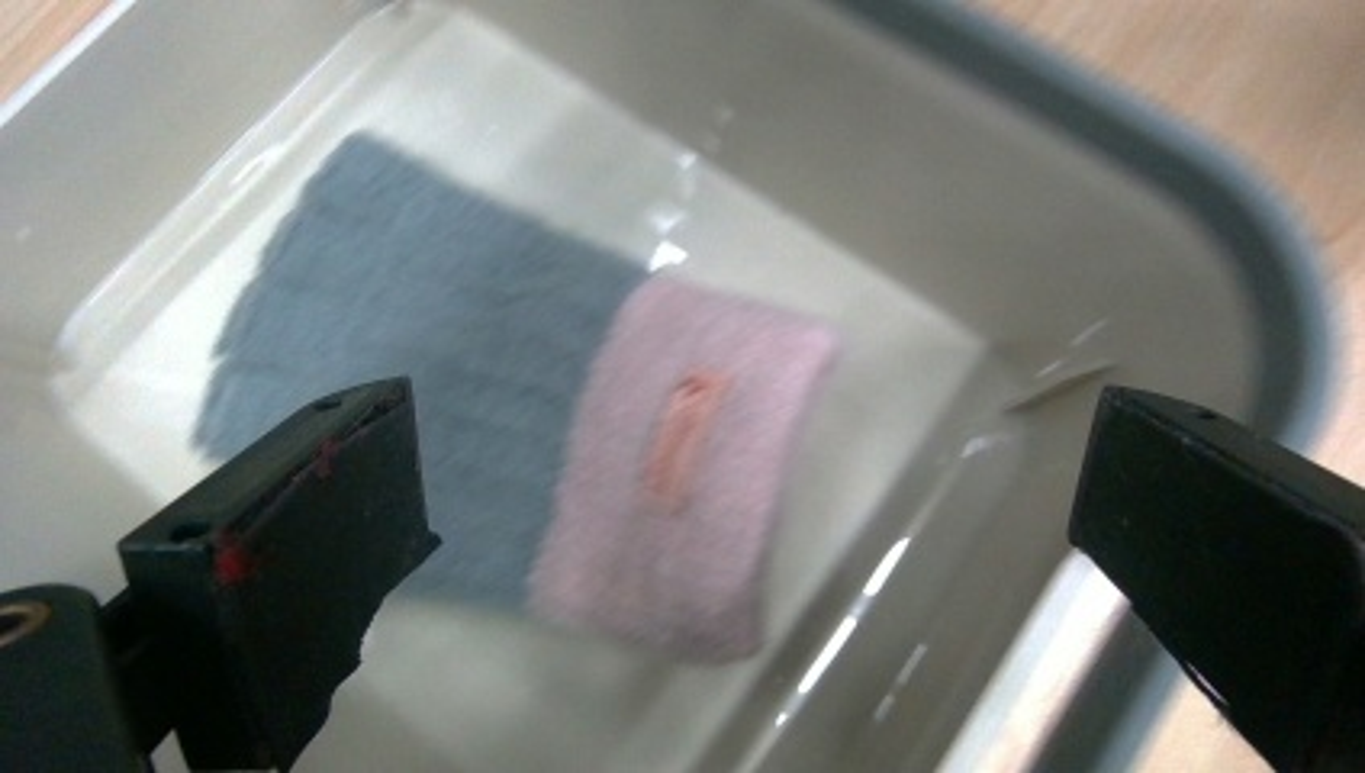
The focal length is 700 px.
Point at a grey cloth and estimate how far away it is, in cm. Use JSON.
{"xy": [413, 281], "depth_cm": 18.4}
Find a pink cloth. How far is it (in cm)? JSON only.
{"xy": [713, 362], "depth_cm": 18.6}
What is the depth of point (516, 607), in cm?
18.0
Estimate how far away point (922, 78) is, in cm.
13.6
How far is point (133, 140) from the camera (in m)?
0.194
